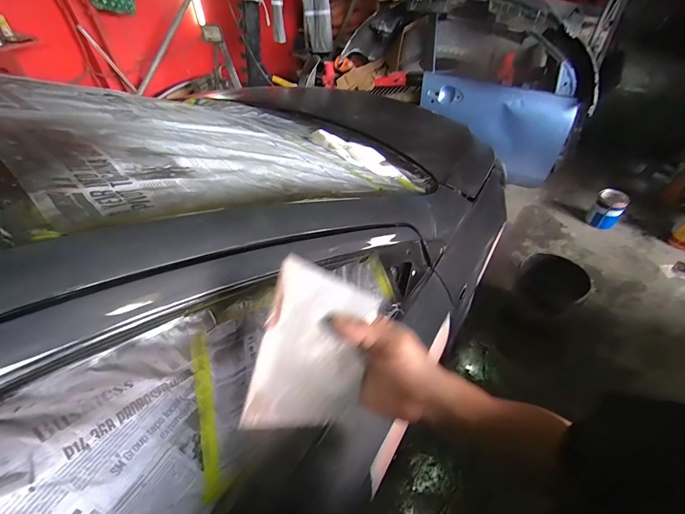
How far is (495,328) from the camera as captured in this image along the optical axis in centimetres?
175.9

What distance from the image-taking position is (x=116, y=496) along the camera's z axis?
285mm

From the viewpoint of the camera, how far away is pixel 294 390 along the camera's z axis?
30.3 centimetres

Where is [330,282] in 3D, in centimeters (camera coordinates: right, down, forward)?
(-1.2, 2.5, 32.5)

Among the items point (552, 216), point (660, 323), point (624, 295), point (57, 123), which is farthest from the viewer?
point (552, 216)

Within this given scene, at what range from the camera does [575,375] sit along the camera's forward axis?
5.432 feet

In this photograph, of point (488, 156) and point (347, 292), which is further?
point (488, 156)

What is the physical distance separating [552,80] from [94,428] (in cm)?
266.9

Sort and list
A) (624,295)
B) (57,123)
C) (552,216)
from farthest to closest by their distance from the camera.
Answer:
(552,216) > (624,295) > (57,123)

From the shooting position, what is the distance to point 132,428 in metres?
0.302

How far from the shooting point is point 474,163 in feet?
3.711

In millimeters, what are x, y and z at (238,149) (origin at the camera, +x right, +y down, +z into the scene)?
(-194, -201, 623)

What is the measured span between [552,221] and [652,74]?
95.1 cm

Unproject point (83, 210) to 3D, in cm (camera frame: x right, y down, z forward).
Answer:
(-25.0, -4.5, 32.1)

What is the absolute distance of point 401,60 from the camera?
8.375ft

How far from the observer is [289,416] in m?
0.294

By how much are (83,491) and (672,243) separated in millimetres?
2655

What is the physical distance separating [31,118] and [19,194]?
24.6cm

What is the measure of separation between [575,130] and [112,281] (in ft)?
8.533

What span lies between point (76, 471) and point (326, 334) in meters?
0.229

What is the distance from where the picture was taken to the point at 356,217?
570mm

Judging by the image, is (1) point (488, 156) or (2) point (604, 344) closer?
(1) point (488, 156)

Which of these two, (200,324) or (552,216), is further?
(552,216)
